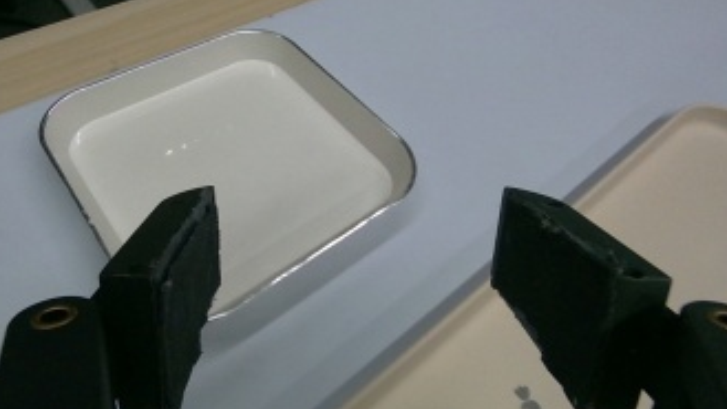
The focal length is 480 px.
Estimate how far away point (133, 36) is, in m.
0.35
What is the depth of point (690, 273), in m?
0.24
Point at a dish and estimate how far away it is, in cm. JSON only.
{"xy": [224, 147], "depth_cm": 27.1}
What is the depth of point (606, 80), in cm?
33.8
